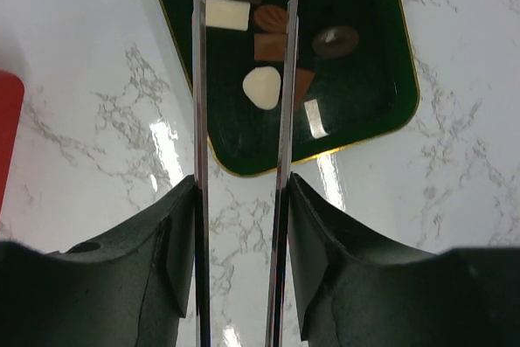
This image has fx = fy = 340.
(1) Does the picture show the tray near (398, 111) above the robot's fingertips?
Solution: Yes.
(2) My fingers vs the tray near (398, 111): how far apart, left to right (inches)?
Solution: Best guess: 5.3 in to the right.
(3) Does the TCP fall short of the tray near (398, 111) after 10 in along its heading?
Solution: No.
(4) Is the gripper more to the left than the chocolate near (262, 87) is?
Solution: Yes.
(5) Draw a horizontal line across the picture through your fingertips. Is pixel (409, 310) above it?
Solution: No.
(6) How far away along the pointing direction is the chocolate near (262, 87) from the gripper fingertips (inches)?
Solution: The chocolate near (262, 87): 5.1 in.
